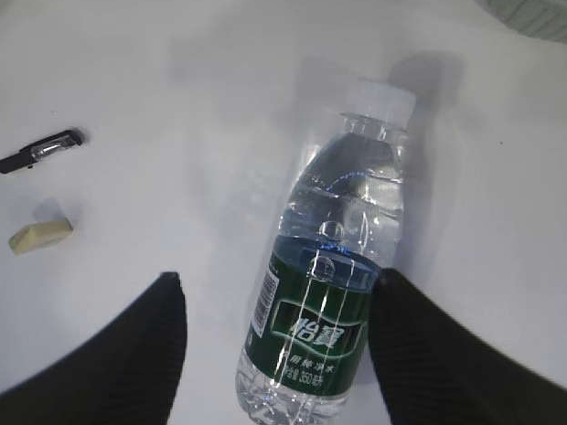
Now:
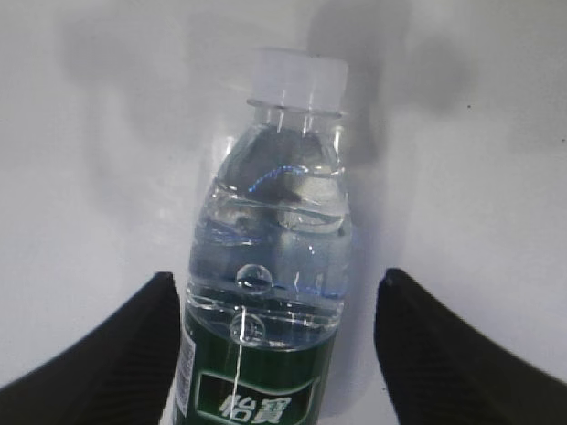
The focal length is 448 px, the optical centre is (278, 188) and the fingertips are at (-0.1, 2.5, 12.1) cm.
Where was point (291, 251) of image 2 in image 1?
[358, 225]
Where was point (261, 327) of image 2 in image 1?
[331, 268]
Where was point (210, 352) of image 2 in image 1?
[291, 285]
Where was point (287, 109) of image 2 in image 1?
[370, 119]
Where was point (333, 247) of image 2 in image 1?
[388, 227]
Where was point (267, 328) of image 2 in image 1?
[336, 269]
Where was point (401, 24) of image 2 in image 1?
[456, 77]
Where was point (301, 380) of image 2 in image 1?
[353, 318]
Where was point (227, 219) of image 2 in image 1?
[316, 190]
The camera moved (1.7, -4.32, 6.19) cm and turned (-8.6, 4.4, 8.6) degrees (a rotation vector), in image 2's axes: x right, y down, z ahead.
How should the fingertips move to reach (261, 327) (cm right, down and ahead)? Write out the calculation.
In image 1: (331, 268)
Lens distortion: small
With the camera's turn undone = (331, 268) rotated by (8.6, -4.4, -8.6) degrees = (302, 194)
Disparity in y = 194 - 327 = -133 px
Pixels from centre = 194 - 188 = 6 px
Depth = (focal length * move down - pixels from centre * move ahead) / disparity = (448 * (-4.32) - 6 * 6.19) / (-133) = (-1935.36 - 37.14) / (-133) = -1972.5 / (-133) = 14.8 cm
Right of the camera = (x - centre x) * depth / focal length = (261 - 278) * 14.8 / 448 = -0.6 cm
Down from the camera = (y - centre y) * depth / focal length = (327 - 188) * 14.8 / 448 = 4.6 cm
From the fingertips = (right, down, depth) - fingertips = (-0.6, 4.6, 14.8) - (-0.1, 2.5, 12.1) = (-0.5, 2.1, 2.7) cm
Between the fingers? no
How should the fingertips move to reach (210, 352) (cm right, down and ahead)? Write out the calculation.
In image 1: (291, 285)
Lens distortion: small
With the camera's turn undone = (291, 285) rotated by (8.6, -4.4, -8.6) degrees = (266, 216)
Disparity in y = 216 - 352 = -136 px
Pixels from centre = 216 - 188 = 28 px
Depth = (focal length * move down - pixels from centre * move ahead) / disparity = (448 * (-4.32) - 28 * 6.19) / (-136) = (-1935.36 - 173.32) / (-136) = -2108.68 / (-136) = 15.5 cm
Right of the camera = (x - centre x) * depth / focal length = (210 - 278) * 15.5 / 448 = -2.4 cm
Down from the camera = (y - centre y) * depth / focal length = (352 - 188) * 15.5 / 448 = 5.7 cm
From the fingertips = (right, down, depth) - fingertips = (-2.4, 5.7, 15.5) - (-0.1, 2.5, 12.1) = (-2.3, 3.2, 3.4) cm
Between the fingers? no
